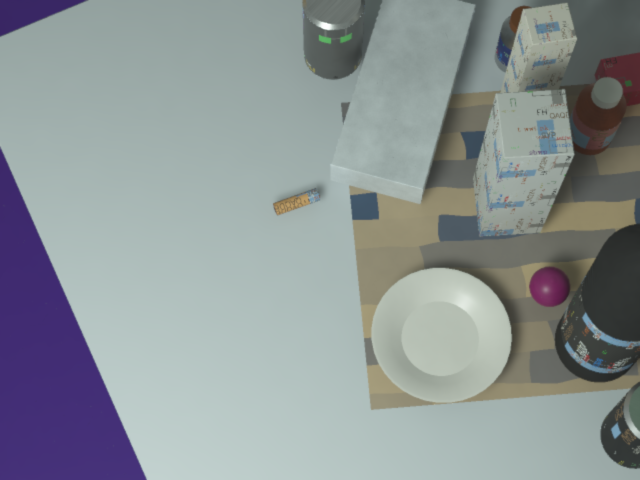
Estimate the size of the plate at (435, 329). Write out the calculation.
Actual size ≈ 14.4 cm
Opposite edges: (392, 286), (490, 384)
Size in the image = √((490 - 392)² + (384 - 286)²) = 139 px
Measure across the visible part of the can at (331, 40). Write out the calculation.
Actual size ≈ 6.4 cm
Opposite edges: (303, 40), (362, 40)
Size in the image = 362 - 303 = 59 px
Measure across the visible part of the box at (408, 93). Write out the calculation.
Actual size ≈ 10.4 cm
Opposite edges: (357, 79), (448, 105)
Size in the image = √((448 - 357)² + (105 - 79)²) = 95 px
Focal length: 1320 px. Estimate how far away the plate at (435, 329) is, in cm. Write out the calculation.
Depth = focal length × actual size / size in the image = 1320 × 14.4 / 139 = 136.7 cm
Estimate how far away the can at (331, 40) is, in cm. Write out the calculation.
Depth = focal length × actual size / size in the image = 1320 × 6.4 / 59 = 143.2 cm
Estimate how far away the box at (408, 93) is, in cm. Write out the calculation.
Depth = focal length × actual size / size in the image = 1320 × 10.4 / 95 = 144.5 cm
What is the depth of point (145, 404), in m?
1.368
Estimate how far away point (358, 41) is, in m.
1.439
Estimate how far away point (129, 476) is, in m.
2.221
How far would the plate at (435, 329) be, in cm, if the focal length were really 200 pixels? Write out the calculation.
Depth = focal length × actual size / size in the image = 200 × 14.4 / 139 = 20.7 cm
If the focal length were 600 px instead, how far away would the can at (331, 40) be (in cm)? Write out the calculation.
Depth = focal length × actual size / size in the image = 600 × 6.4 / 59 = 65.1 cm
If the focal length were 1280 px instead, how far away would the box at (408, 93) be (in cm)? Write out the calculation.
Depth = focal length × actual size / size in the image = 1280 × 10.4 / 95 = 140.1 cm
